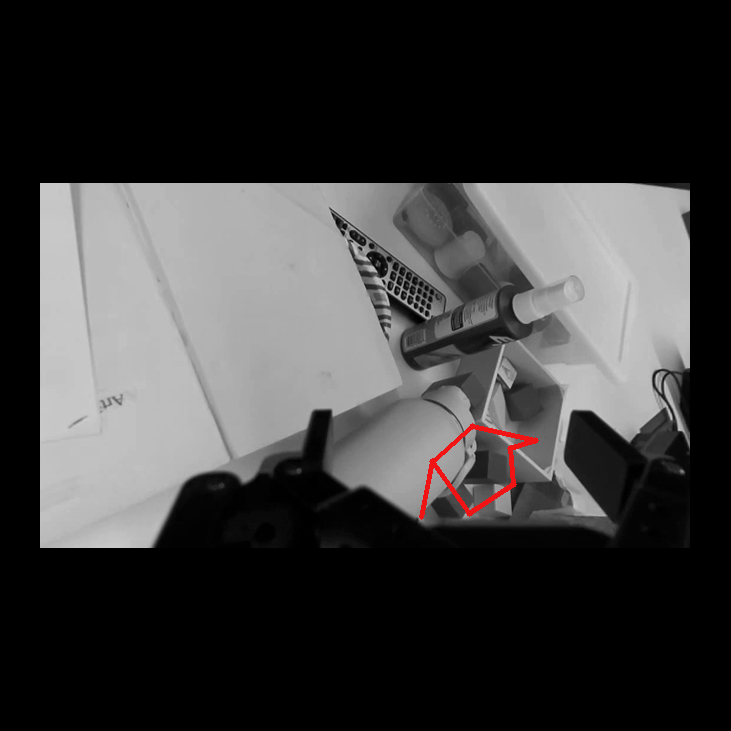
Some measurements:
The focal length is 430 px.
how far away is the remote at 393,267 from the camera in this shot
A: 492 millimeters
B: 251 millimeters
A
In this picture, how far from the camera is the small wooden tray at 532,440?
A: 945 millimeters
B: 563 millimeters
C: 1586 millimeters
B
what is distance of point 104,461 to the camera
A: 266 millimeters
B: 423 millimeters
A
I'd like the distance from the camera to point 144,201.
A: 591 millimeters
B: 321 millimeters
B
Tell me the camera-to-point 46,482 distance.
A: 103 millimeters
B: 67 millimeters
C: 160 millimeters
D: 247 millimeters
D
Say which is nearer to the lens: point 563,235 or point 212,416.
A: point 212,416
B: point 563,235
A
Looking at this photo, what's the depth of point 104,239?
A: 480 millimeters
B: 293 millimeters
B
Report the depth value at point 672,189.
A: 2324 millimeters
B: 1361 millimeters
B
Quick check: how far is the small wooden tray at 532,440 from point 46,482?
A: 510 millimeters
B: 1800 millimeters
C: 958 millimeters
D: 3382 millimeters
A
